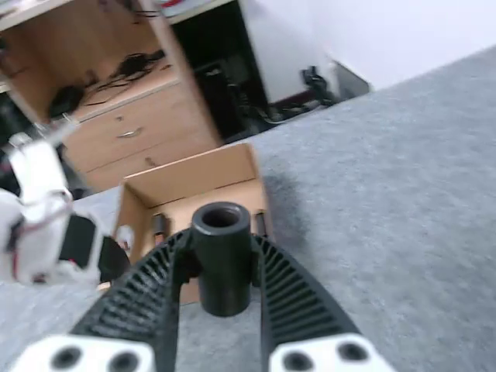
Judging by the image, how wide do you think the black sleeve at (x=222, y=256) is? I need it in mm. Roughly 18 mm
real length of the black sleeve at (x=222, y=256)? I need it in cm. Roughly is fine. Roughly 4 cm
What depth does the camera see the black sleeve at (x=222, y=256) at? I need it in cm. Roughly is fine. Roughly 11 cm
